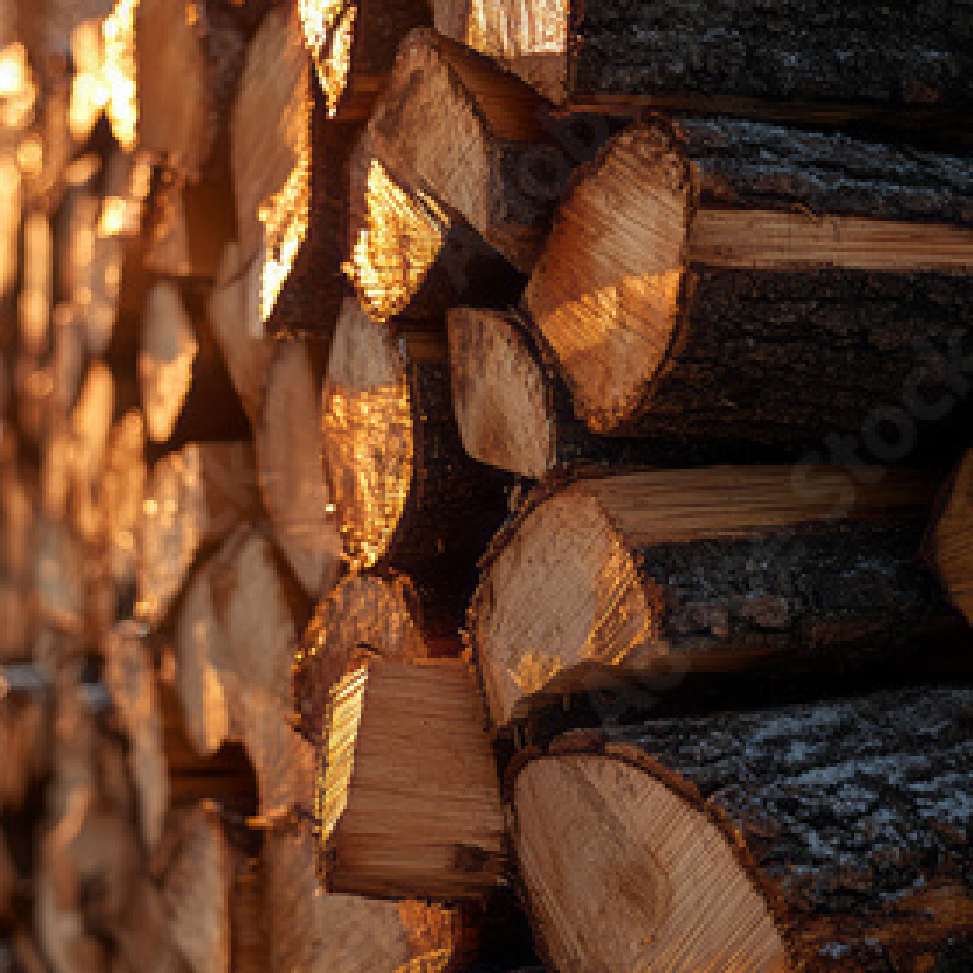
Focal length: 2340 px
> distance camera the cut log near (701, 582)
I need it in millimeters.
1205 millimeters
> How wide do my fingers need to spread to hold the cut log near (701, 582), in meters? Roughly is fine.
0.12 meters
